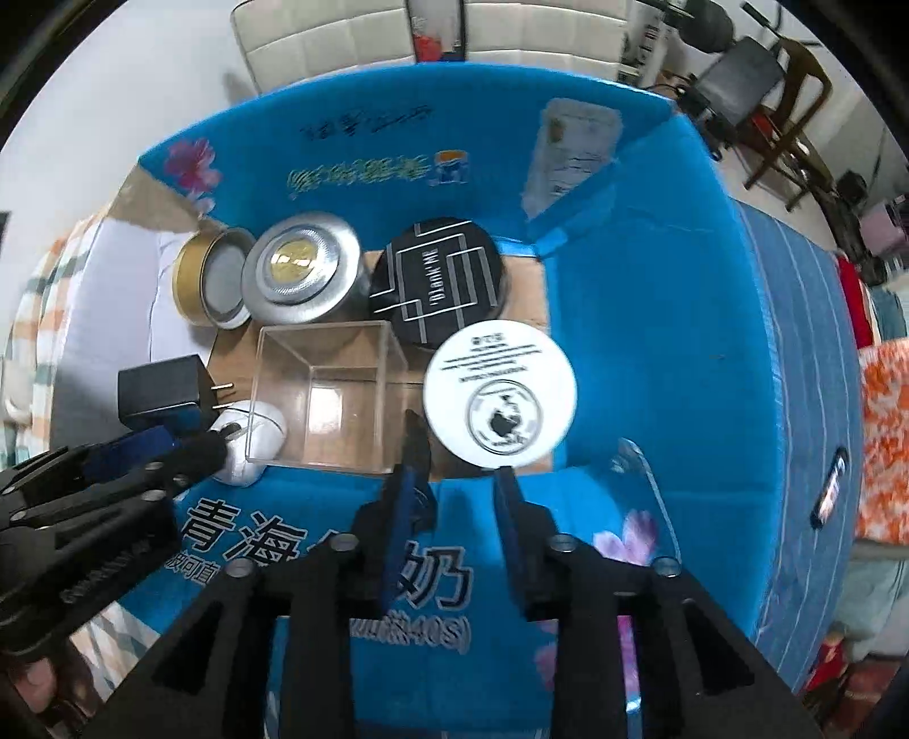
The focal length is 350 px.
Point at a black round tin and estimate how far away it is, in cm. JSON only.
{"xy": [437, 283], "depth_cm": 17.3}
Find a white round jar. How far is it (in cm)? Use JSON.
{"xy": [500, 391], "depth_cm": 15.0}
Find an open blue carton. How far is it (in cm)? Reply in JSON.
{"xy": [653, 283], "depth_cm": 13.1}
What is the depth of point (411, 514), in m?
0.102
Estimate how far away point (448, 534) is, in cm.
14.3
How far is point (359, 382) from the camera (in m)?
0.198
